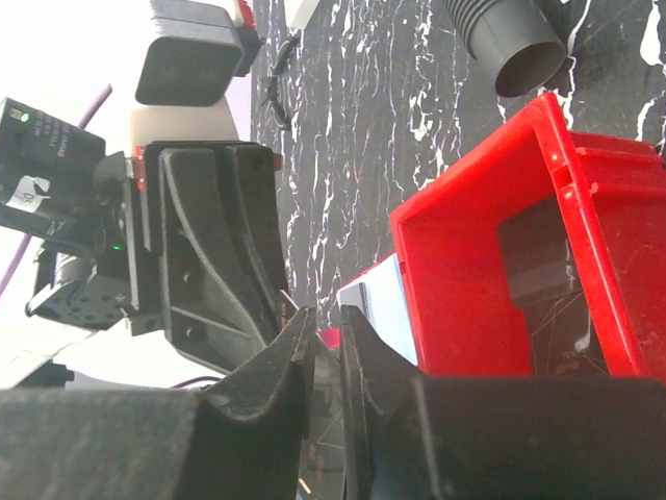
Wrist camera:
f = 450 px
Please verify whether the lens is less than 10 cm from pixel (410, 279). No.
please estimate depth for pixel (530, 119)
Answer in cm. 17.4 cm.
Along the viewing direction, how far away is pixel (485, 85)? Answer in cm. 30.5 cm.
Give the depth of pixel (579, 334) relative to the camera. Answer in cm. 22.9 cm.
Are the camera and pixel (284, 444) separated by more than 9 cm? No.
